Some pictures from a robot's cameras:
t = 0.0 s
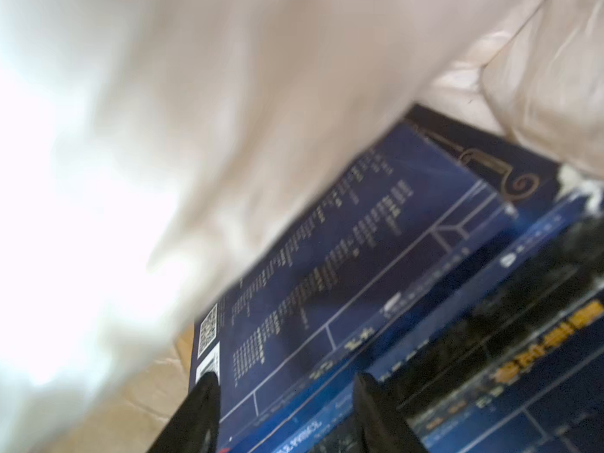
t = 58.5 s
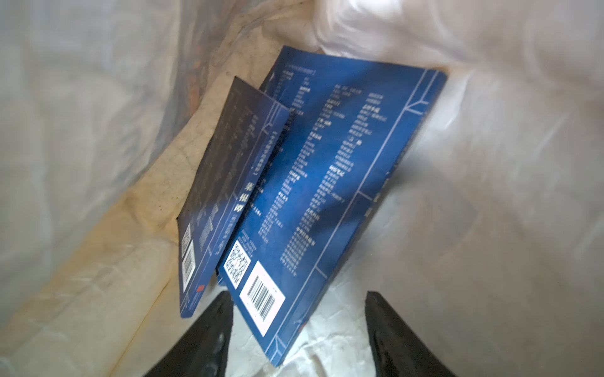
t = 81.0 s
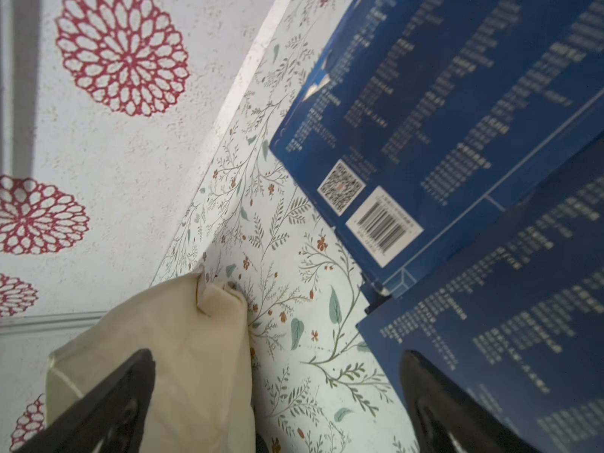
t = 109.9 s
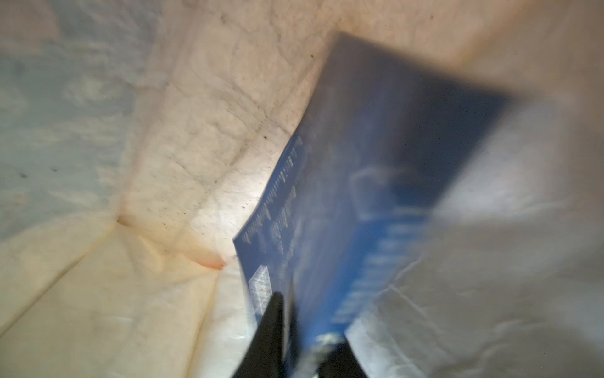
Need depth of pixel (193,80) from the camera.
132 millimeters
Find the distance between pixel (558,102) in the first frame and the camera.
178 millimeters
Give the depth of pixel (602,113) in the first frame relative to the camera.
163 millimeters
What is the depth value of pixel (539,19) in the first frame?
199 millimeters
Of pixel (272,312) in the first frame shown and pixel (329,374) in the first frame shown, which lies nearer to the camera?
Pixel (329,374) in the first frame shown
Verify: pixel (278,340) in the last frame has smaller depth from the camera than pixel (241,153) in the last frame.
Yes
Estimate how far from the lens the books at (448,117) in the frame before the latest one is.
133 millimeters
